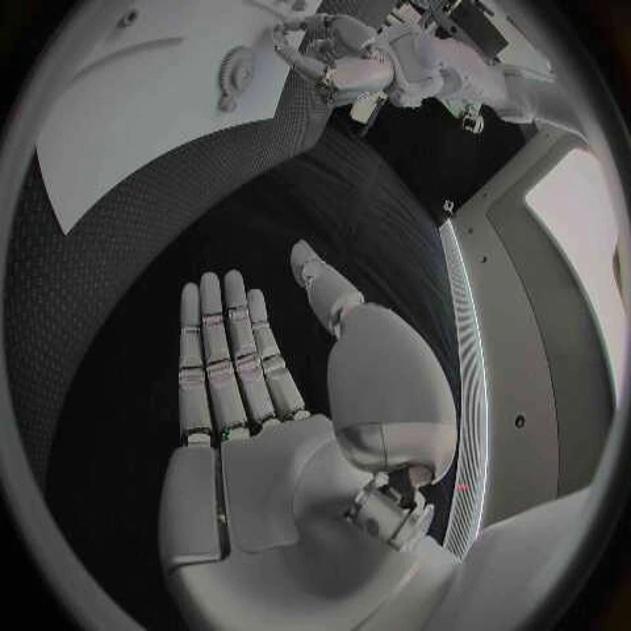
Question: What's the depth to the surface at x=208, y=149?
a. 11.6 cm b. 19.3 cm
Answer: b. 19.3 cm

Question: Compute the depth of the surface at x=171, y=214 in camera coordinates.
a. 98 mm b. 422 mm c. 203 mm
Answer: c. 203 mm

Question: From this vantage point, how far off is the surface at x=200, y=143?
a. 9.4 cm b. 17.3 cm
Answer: b. 17.3 cm

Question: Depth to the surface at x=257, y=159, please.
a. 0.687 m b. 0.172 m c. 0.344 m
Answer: c. 0.344 m

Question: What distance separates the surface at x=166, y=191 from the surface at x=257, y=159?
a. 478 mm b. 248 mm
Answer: b. 248 mm

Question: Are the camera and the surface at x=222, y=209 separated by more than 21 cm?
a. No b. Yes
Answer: b. Yes

